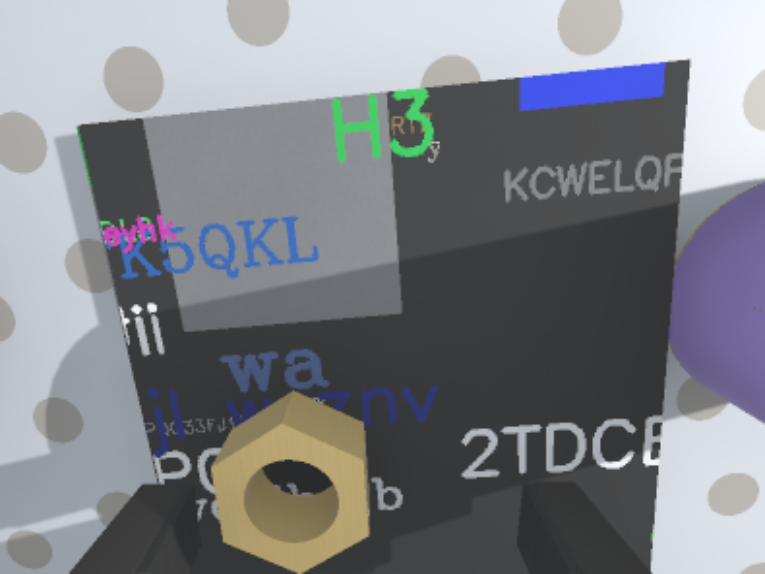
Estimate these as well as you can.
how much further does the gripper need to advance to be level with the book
0.018 m
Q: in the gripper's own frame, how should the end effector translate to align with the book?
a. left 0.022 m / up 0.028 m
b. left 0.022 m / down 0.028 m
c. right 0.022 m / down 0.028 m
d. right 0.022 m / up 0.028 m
d
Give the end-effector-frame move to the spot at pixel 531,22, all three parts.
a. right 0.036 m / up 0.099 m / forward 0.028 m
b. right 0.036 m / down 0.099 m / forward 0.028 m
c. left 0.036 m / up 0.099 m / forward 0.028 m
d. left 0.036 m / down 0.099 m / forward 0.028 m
a
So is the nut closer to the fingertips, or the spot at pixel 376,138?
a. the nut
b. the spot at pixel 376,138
a
